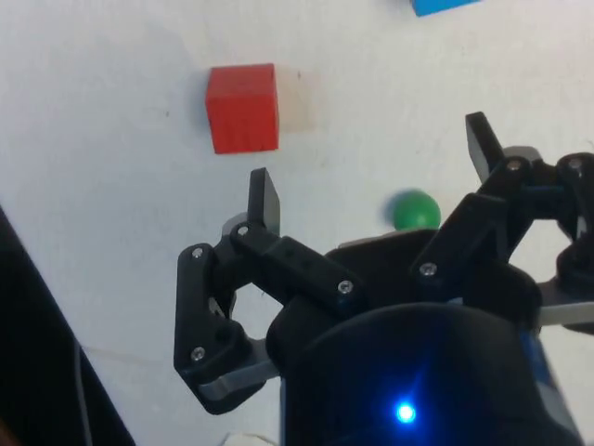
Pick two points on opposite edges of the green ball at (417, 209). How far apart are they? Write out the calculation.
True span ~ 4.0 cm
Edges: (394, 211), (439, 208)
Apparent span = sqrt((439 - 394)**2 + (211 - 208)**2) = 45 px
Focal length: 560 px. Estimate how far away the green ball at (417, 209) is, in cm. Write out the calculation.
Distance from the camera = focal length * true span / apparent span = 560 * 4.0 / 45 = 49.8 cm
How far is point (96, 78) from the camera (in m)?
0.446
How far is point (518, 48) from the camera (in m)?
0.433
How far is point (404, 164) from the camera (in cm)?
50.0
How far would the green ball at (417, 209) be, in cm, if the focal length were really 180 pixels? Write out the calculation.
Distance from the camera = focal length * true span / apparent span = 180 * 4.0 / 45 = 16.0 cm
